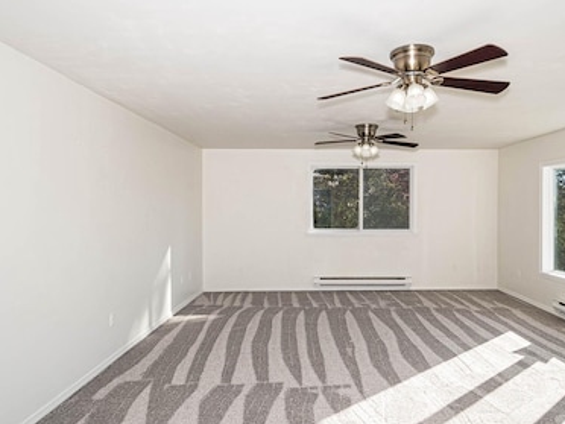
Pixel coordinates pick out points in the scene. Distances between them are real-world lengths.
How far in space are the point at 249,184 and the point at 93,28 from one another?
4.98m

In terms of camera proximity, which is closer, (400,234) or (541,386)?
(541,386)

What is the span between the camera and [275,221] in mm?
7225

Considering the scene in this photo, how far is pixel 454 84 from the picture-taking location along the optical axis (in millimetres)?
2335

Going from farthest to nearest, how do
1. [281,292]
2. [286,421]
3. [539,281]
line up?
[281,292] → [539,281] → [286,421]

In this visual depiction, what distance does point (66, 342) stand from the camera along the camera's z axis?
3335 mm

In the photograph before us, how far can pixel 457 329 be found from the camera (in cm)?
481

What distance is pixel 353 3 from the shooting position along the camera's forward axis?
192cm

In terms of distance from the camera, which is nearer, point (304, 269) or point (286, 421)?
point (286, 421)

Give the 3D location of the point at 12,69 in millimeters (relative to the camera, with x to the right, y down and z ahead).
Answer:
(-1697, -912, 2716)

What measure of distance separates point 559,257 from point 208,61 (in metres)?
5.50

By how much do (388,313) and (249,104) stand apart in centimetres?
345

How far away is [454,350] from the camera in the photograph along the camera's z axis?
411 cm

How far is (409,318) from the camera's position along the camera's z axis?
17.5ft

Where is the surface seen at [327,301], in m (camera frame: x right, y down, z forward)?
(0.73, 1.39, 6.36)

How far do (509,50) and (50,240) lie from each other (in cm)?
342

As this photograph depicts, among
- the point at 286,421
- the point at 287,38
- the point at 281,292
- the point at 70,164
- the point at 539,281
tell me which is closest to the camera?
the point at 287,38

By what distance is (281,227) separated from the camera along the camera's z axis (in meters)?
7.21

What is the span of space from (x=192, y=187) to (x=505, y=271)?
17.9ft

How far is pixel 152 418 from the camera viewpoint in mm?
2927

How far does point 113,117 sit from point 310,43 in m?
2.42

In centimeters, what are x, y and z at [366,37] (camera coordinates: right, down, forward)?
(50, -101, 230)

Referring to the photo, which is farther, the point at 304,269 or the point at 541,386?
the point at 304,269
